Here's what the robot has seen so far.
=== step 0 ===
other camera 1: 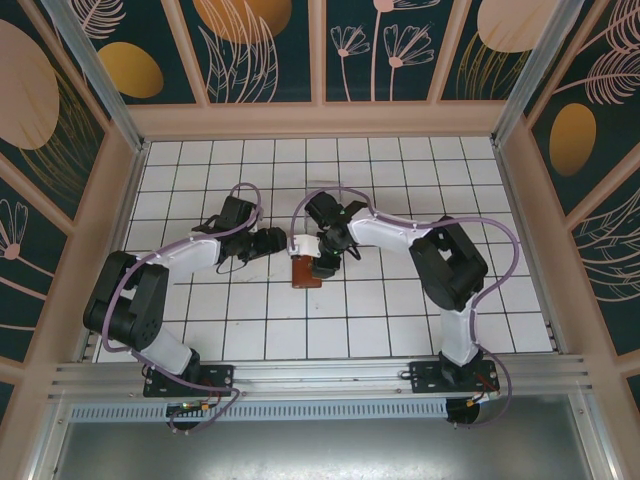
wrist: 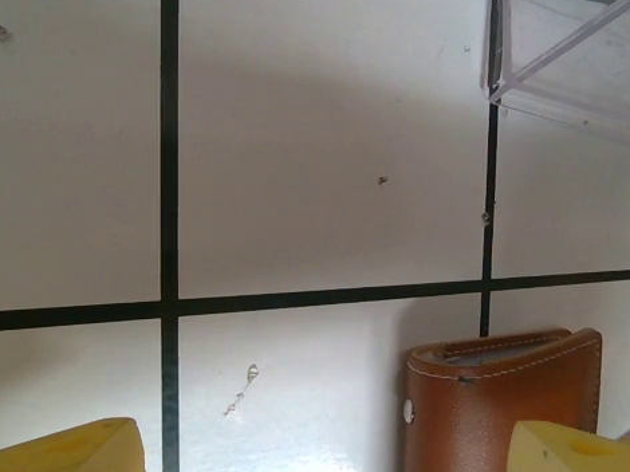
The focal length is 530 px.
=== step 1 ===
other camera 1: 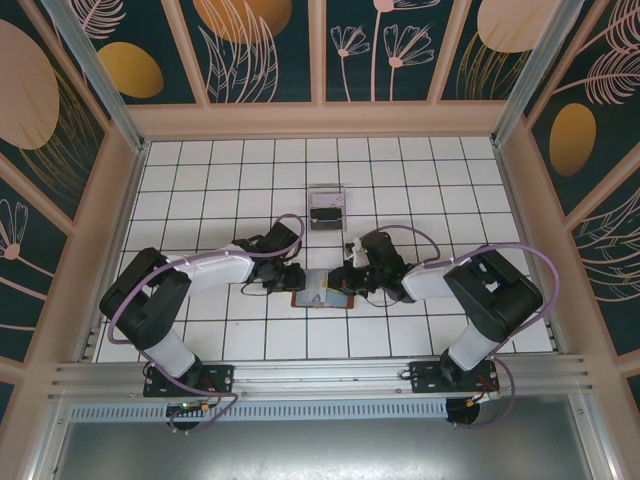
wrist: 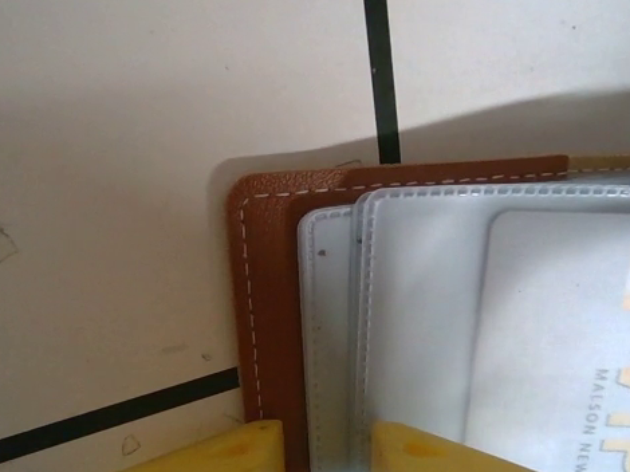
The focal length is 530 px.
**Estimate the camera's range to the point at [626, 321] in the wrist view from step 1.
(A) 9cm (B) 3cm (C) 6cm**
A

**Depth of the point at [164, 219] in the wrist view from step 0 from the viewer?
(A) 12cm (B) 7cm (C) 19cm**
A

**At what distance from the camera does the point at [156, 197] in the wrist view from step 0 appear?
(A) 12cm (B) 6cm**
A

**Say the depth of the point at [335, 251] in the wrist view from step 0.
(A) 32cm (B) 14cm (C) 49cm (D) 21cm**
B

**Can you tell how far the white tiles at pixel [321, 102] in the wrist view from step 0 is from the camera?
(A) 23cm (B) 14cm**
B

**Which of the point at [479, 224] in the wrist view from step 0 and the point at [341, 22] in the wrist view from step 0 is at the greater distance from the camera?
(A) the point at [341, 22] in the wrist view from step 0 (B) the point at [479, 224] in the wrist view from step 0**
B

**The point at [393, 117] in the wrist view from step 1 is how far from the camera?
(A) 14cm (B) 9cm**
B

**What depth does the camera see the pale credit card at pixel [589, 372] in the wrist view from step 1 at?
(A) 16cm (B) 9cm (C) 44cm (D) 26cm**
B

